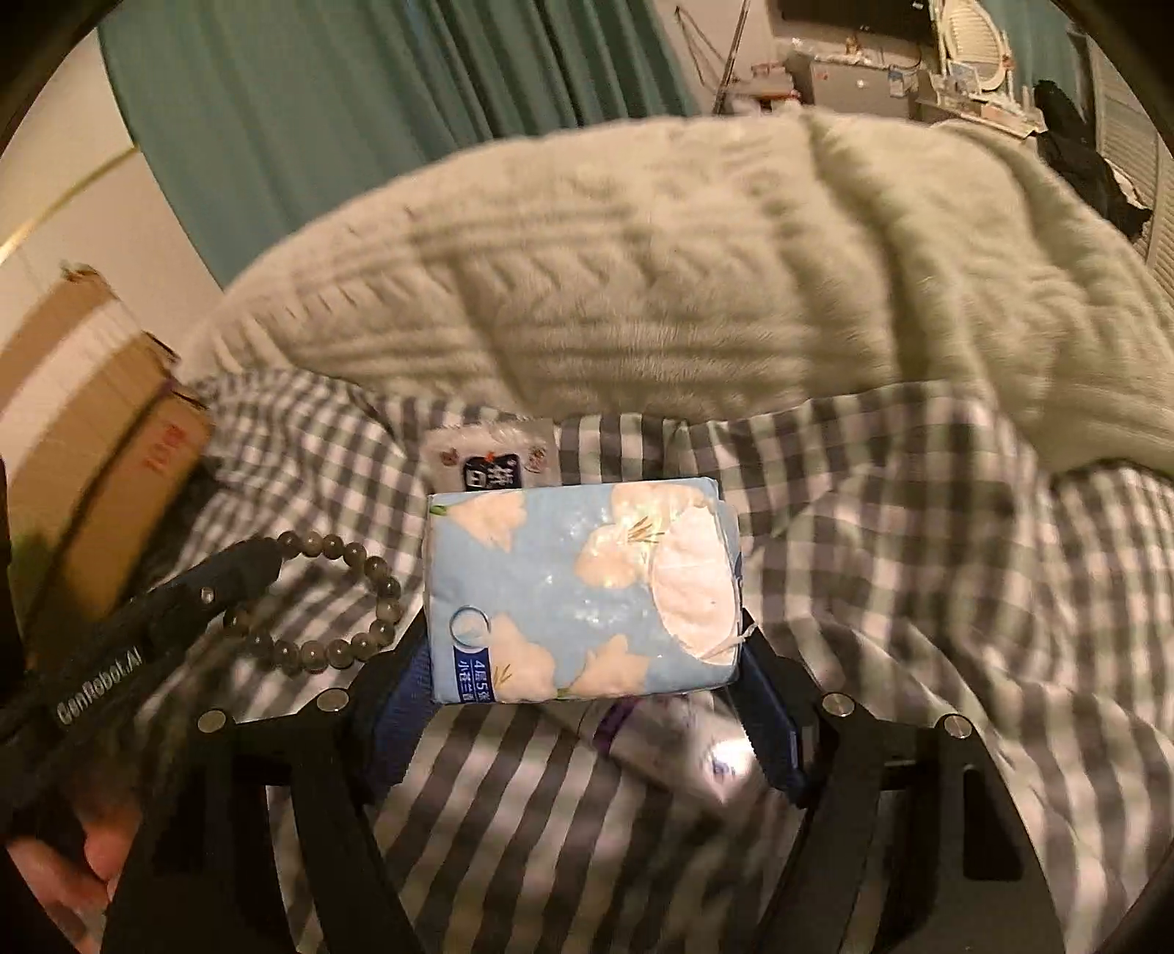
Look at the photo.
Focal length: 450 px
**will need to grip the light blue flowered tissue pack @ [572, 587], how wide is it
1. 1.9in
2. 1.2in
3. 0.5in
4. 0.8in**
1

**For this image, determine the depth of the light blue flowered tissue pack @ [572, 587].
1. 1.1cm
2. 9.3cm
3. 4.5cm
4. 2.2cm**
2

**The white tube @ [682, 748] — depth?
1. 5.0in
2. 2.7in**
1

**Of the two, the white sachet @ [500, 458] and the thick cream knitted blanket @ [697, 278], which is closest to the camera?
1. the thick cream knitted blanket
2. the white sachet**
1

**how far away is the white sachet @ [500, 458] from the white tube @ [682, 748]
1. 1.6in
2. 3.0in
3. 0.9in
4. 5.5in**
4

